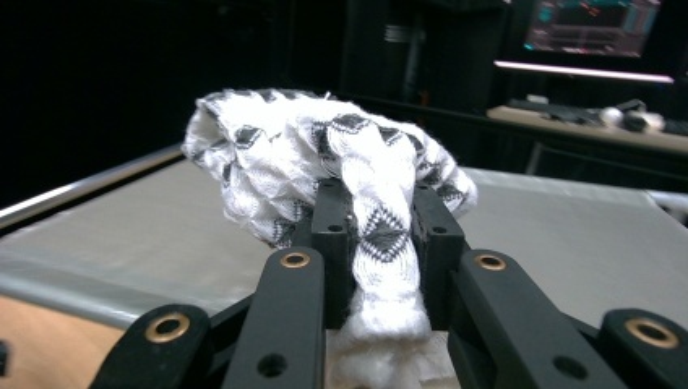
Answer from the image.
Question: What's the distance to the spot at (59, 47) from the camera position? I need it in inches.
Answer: 38.3 inches from the camera.

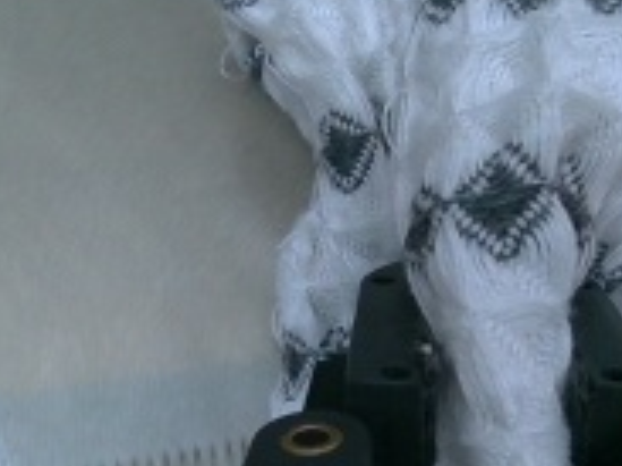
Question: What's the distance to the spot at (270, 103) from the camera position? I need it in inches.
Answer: 5.7 inches from the camera.

